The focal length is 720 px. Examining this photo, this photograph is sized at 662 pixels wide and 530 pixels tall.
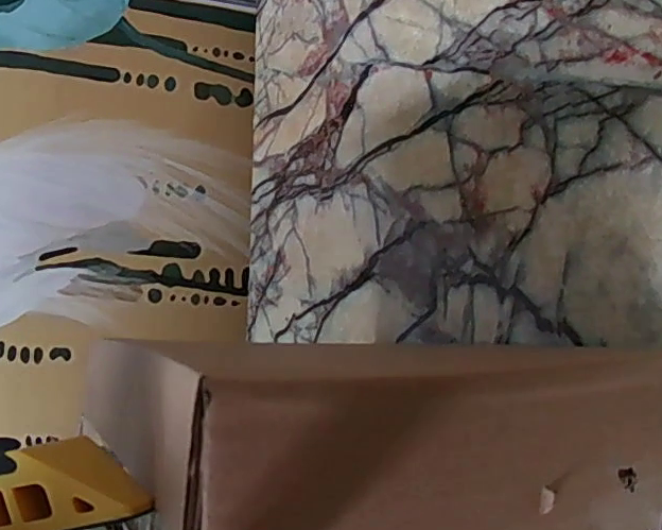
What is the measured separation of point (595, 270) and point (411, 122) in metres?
0.169

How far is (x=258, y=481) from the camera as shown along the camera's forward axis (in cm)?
14.2

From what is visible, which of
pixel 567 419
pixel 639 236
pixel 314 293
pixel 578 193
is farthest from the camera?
pixel 314 293

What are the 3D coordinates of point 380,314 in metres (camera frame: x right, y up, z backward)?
(0.029, -0.029, -0.423)

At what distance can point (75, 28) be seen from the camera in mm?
666

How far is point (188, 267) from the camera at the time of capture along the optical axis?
0.698 m

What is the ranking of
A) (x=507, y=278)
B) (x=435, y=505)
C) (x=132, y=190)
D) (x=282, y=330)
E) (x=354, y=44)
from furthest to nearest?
(x=132, y=190), (x=282, y=330), (x=354, y=44), (x=507, y=278), (x=435, y=505)

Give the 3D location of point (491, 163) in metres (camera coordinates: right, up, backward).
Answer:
(0.078, 0.047, -0.334)

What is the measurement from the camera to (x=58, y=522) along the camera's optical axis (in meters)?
0.175

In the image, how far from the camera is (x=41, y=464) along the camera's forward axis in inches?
7.01

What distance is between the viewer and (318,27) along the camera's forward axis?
0.531 metres

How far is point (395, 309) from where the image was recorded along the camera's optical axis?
1.340 feet

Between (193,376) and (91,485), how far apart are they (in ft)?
0.208

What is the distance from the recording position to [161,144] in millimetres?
696

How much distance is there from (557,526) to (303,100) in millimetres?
429

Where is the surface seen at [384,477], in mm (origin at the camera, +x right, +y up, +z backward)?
(13, -48, -156)

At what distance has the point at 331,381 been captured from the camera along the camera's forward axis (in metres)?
0.151

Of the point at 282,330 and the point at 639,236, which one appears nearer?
the point at 639,236

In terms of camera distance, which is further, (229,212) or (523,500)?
(229,212)

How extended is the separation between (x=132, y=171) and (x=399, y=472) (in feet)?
1.911

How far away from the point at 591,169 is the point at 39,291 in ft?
1.730

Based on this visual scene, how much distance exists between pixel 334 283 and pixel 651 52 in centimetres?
28.4

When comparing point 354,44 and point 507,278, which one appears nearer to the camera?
point 507,278
